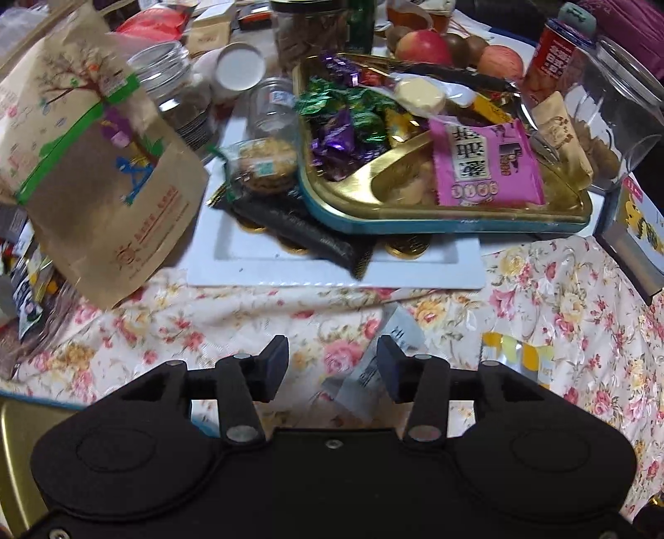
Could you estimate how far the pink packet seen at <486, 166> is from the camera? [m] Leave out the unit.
0.199
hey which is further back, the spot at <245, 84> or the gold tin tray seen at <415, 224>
spot at <245, 84>
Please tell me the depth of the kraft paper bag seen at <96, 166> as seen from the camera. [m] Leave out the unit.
0.156
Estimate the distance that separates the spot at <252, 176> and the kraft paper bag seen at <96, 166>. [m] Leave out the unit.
0.117
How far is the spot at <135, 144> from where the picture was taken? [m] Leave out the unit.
0.179
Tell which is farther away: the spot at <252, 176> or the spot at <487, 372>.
spot at <252, 176>
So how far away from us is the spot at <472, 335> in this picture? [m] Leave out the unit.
0.207
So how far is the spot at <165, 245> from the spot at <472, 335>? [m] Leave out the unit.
0.239
